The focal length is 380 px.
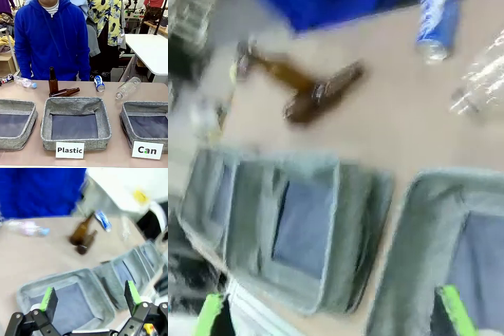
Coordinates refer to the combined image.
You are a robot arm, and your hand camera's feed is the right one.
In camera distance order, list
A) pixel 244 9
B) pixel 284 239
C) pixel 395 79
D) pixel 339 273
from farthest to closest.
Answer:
1. pixel 244 9
2. pixel 284 239
3. pixel 395 79
4. pixel 339 273

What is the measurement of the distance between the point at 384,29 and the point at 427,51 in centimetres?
14.0

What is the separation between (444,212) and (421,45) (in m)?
0.296

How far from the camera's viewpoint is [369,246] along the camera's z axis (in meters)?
0.541

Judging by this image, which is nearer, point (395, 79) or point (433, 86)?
point (433, 86)

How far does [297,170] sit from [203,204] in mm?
480

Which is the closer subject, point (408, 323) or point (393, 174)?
point (408, 323)

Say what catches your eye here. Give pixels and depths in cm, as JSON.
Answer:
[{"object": "blue can", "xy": [438, 17], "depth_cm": 54.2}]

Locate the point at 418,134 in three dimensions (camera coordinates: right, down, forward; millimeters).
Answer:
(124, -50, 559)

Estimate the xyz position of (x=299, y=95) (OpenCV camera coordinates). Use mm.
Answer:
(-72, -144, 745)

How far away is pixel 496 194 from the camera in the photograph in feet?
1.361

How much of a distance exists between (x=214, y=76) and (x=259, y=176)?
3102 millimetres

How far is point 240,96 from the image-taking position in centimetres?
108.8

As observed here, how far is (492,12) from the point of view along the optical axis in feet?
1.700

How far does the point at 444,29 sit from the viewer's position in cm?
53.9

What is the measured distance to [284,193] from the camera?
75.0 cm

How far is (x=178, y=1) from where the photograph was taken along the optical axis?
3.774 m

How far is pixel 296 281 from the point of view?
0.636m
